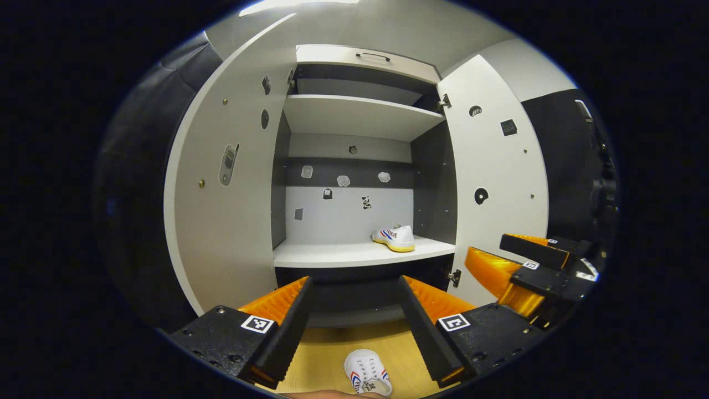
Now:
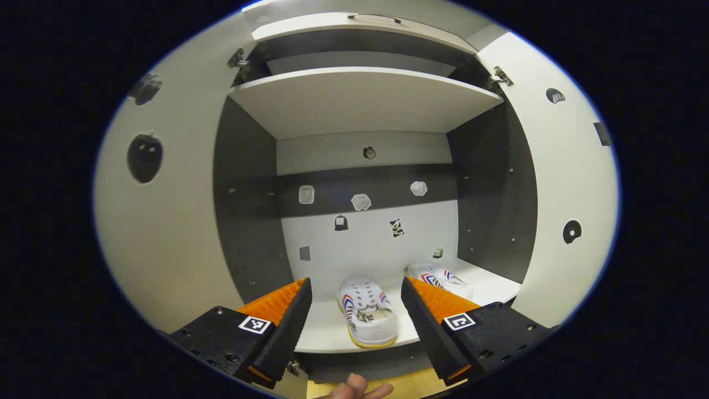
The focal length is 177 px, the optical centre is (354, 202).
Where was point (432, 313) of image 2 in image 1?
on the gripper
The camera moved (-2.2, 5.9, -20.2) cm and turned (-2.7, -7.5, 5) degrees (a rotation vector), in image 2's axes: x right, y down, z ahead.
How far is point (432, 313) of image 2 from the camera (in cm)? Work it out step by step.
Same point in image 1: it moves with the camera, so can't triangulate
Depth by eye ≈ 7.8 cm
